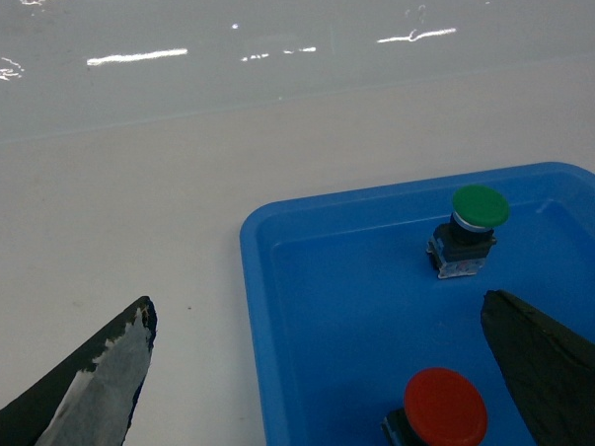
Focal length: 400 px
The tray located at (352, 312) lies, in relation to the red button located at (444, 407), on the left side of it in the image.
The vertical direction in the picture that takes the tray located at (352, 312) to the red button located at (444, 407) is down.
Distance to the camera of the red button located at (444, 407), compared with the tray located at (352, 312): closer.
